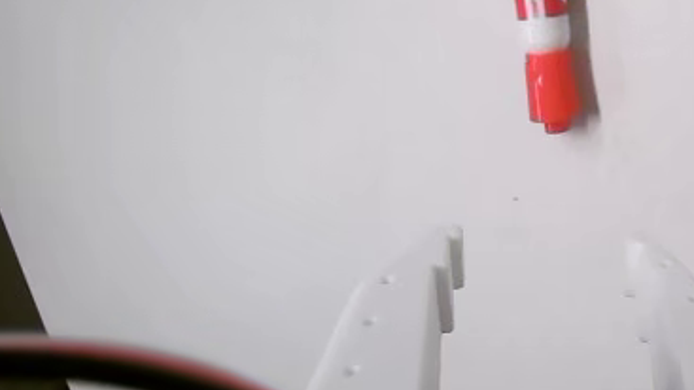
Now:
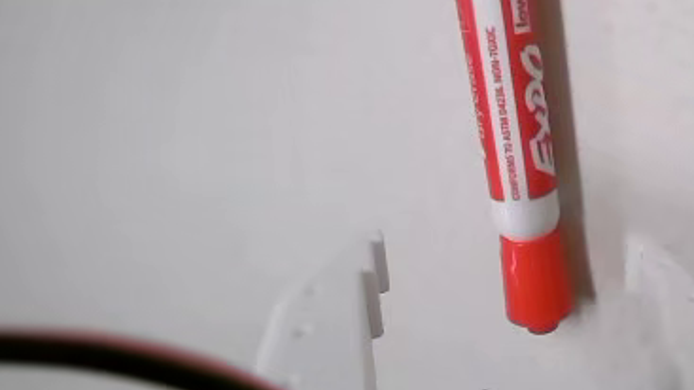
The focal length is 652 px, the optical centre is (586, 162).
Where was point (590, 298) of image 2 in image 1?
[596, 114]
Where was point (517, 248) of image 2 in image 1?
[537, 59]
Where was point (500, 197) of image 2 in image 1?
[524, 17]
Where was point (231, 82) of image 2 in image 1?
out of view
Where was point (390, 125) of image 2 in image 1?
out of view
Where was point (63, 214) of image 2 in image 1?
[196, 71]
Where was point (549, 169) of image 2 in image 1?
out of view
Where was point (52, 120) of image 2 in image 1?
out of view
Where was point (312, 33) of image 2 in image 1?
out of view
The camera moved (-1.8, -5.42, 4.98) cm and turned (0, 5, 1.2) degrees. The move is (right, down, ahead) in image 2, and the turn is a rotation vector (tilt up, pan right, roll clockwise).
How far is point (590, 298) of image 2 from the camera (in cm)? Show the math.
Match in image 1: (596, 114)
Lens distortion: small
With the camera's turn undone = (596, 114) rotated by (0, -5, -1.2) degrees = (538, 114)
Shift in y = 114 − 298 = -184 px
Pixels from centre = 114 − 162 = -48 px
Depth = (focal length × move down − pixels from centre × move ahead) / shift = (652 × (-5.42) − (-48) × 4.98) / (-184) = (-3533.84 − (-239.04)) / (-184) = -3294.8 / (-184) = 17.9 cm
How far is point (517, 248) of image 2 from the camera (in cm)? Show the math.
Match in image 1: (537, 59)
Lens distortion: small
With the camera's turn undone = (537, 59) rotated by (0, -5, -1.2) degrees = (477, 60)
Shift in y = 60 − 248 = -188 px
Pixels from centre = 60 − 162 = -102 px
Depth = (focal length × move down − pixels from centre × move ahead) / shift = (652 × (-5.42) − (-102) × 4.98) / (-188) = (-3533.84 − (-507.96)) / (-188) = -3025.88 / (-188) = 16.1 cm
